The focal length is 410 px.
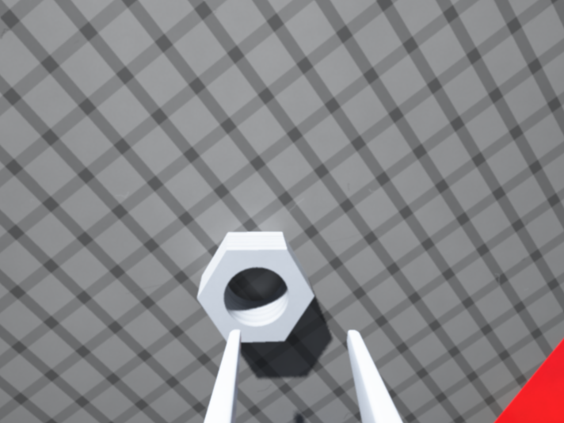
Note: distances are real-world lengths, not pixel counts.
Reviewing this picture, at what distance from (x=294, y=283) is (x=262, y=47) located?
0.088 metres

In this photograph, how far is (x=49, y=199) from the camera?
0.519ft

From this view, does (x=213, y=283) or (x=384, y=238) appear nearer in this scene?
(x=213, y=283)

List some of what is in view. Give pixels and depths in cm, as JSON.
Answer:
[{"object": "nut", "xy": [261, 313], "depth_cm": 16.7}]

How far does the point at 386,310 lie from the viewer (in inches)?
7.29

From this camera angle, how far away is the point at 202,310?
0.177 metres

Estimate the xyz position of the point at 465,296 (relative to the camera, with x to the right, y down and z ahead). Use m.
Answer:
(0.084, 0.039, 0.187)

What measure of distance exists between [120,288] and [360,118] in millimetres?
120

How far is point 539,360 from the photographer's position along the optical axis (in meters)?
0.201

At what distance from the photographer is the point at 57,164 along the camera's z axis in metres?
0.155

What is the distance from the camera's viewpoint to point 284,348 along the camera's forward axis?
0.186 meters

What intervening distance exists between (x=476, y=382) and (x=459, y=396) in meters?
0.011

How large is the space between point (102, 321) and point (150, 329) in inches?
0.78

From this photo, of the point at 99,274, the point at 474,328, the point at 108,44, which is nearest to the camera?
the point at 108,44

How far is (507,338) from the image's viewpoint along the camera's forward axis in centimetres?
19.5

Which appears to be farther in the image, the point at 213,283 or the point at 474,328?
the point at 474,328

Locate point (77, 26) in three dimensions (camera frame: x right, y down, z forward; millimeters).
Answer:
(-72, -65, 143)

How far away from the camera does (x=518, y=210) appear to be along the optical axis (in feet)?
0.583
